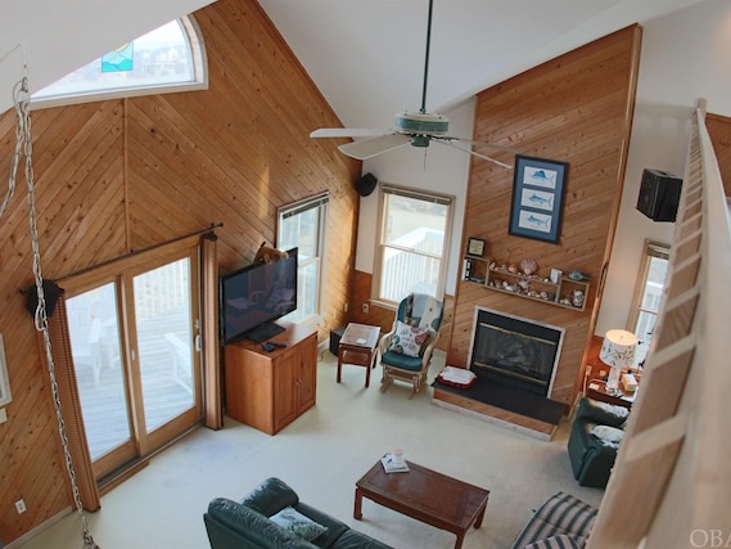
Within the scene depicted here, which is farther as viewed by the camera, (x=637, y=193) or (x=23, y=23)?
(x=637, y=193)

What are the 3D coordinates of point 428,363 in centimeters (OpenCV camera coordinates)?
(72, 101, 761)

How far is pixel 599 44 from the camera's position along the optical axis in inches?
242

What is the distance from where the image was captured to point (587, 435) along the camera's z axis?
20.4 feet

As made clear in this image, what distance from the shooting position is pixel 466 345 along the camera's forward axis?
7731mm

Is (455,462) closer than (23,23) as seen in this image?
No

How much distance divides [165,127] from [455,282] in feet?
13.5

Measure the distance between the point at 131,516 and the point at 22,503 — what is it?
2.84 ft

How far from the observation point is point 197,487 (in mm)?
5781

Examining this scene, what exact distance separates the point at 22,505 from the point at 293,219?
152 inches

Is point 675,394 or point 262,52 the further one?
point 262,52

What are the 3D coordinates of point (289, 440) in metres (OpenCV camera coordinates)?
(-0.75, 1.64, 6.56)

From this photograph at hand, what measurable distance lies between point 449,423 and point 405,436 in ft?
1.85

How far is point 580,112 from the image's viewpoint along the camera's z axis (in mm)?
6407

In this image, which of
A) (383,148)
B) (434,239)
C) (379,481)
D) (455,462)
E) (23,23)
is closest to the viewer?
(23,23)

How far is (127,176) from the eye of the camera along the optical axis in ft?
16.6

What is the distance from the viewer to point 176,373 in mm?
6274

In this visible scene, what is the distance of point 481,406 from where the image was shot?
283 inches

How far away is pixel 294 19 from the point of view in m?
6.08

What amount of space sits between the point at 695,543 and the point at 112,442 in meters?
5.89

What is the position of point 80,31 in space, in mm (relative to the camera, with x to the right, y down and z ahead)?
(-1307, -1112, 3011)

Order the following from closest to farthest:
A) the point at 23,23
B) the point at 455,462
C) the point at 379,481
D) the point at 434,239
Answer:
the point at 23,23
the point at 379,481
the point at 455,462
the point at 434,239

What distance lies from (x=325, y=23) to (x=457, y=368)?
13.3 feet
